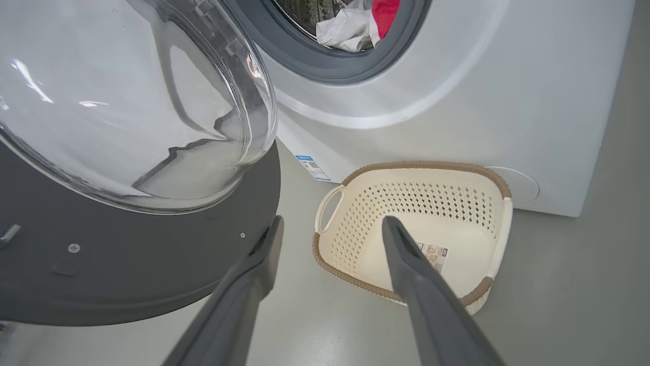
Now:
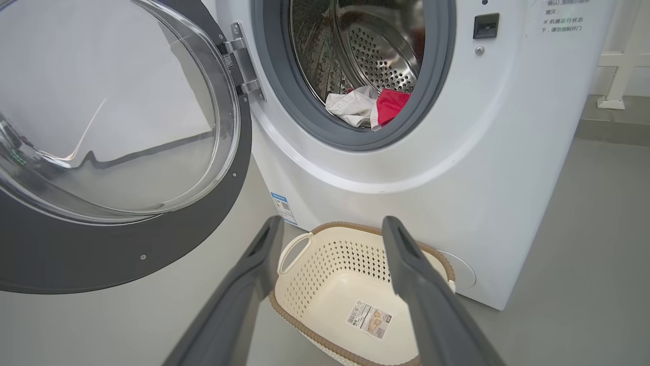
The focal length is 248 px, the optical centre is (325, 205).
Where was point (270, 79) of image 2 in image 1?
[248, 31]
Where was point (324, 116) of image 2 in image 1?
[320, 52]
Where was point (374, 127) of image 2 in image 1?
[376, 44]
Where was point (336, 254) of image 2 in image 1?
[376, 200]
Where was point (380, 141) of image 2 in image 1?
[385, 58]
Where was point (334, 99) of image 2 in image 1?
[324, 28]
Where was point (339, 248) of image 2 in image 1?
[376, 192]
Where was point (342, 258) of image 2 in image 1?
[382, 202]
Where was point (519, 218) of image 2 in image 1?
[583, 101]
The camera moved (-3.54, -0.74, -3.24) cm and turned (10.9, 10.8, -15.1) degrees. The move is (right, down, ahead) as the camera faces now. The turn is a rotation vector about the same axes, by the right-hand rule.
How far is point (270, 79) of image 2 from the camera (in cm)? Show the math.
Same point in image 1: (248, 31)
Lens distortion: small
Corrected for the turn = (248, 31) rotated by (-10.9, -10.8, 15.1) degrees = (247, 68)
Shift in x = 247 − 270 = -23 px
Pixels from centre = 247 − 325 = -78 px
Depth = (focal length × move right − pixels from centre × move ahead) ÷ shift = (248 × (-3.54) − (-78) × (-3.24)) ÷ (-23) = (-877.92 − 252.72) ÷ (-23) = -1130.64 ÷ (-23) = 49.2 cm
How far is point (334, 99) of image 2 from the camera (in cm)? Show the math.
Same point in image 1: (324, 28)
Lens distortion: small
Corrected for the turn = (324, 28) rotated by (-10.9, -10.8, 15.1) degrees = (316, 90)
Shift in x = 316 − 334 = -18 px
Pixels from centre = 316 − 325 = -9 px
Depth = (focal length × move right − pixels from centre × move ahead) ÷ shift = (248 × (-3.54) − (-9) × (-3.24)) ÷ (-18) = (-877.92 − 29.16) ÷ (-18) = -907.08 ÷ (-18) = 50.4 cm
